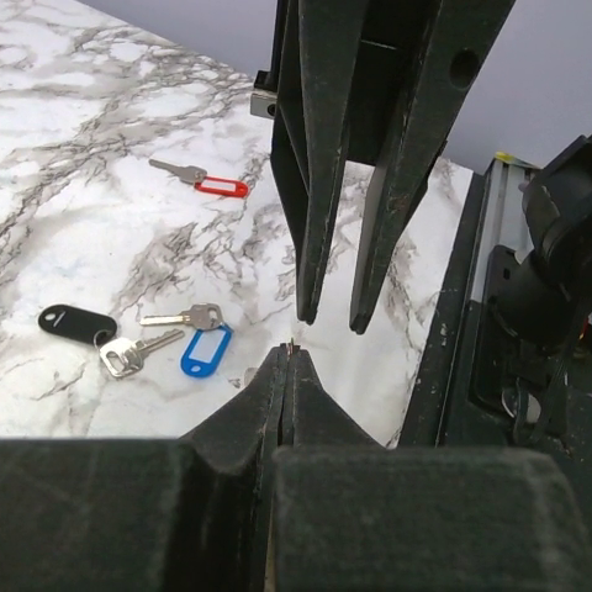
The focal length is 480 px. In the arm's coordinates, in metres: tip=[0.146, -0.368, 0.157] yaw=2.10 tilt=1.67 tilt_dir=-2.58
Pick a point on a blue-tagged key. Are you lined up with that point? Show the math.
Blue-tagged key: at (201, 358)
Spot straight below the gripper: (230, 531)
Gap right in the image ≈ -0.031 m
Gap up in the image ≈ 0.101 m
Image right, in the arm's axes = (cos(yaw), sin(yaw)) = (cos(2.10), sin(2.10)) = (-0.505, 0.863)
Image up, in the arm's axes = (-sin(yaw), cos(yaw)) = (-0.863, -0.505)
Move = gap right × image right + gap up × image up = -0.031 × (-0.505, 0.863) + 0.101 × (-0.863, -0.505) = (-0.072, -0.078) m
New position = tip + move = (0.146, -0.368) + (-0.072, -0.078) = (0.074, -0.446) m
Distance to move = √((-0.072)² + (-0.078)²) = 0.106 m
Lined up (within 0.02 m)? 0.106 ≥ 0.02, so no
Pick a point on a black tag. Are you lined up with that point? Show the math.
Black tag: at (67, 321)
Spot straight below the gripper: (230, 531)
Gap right in the image ≈ -0.116 m
Gap up in the image ≈ 0.111 m
Image right, in the arm's axes = (cos(yaw), sin(yaw)) = (cos(2.10), sin(2.10)) = (-0.505, 0.863)
Image up, in the arm's axes = (-sin(yaw), cos(yaw)) = (-0.863, -0.505)
Move = gap right × image right + gap up × image up = -0.116 × (-0.505, 0.863) + 0.111 × (-0.863, -0.505) = (-0.037, -0.156) m
New position = tip + move = (0.146, -0.368) + (-0.037, -0.156) = (0.109, -0.524) m
Distance to move = √((-0.037)² + (-0.156)²) = 0.160 m
Lined up (within 0.02 m)? 0.160 ≥ 0.02, so no
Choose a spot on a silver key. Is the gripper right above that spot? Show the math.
Silver key: at (204, 317)
Spot straight below the gripper: (230, 531)
Gap right in the image ≈ -0.035 m
Gap up in the image ≈ 0.134 m
Image right, in the arm's axes = (cos(yaw), sin(yaw)) = (cos(2.10), sin(2.10)) = (-0.505, 0.863)
Image up, in the arm's axes = (-sin(yaw), cos(yaw)) = (-0.863, -0.505)
Move = gap right × image right + gap up × image up = -0.035 × (-0.505, 0.863) + 0.134 × (-0.863, -0.505) = (-0.098, -0.098) m
New position = tip + move = (0.146, -0.368) + (-0.098, -0.098) = (0.048, -0.466) m
Distance to move = √((-0.098)² + (-0.098)²) = 0.139 m
Lined up (within 0.02 m)? 0.139 ≥ 0.02, so no
